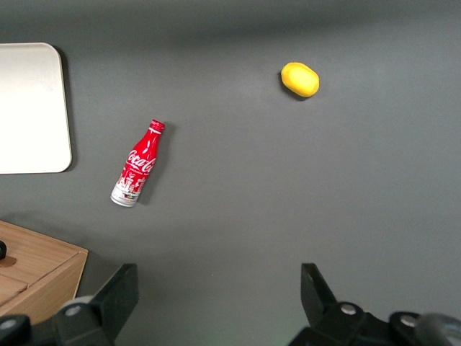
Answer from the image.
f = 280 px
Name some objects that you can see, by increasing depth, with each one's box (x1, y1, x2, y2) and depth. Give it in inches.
- wooden box: [0, 221, 88, 324], 19.3 in
- yellow lemon: [281, 62, 320, 97], 21.2 in
- red coca-cola bottle: [111, 120, 165, 207], 21.7 in
- white tray: [0, 43, 71, 174], 23.5 in

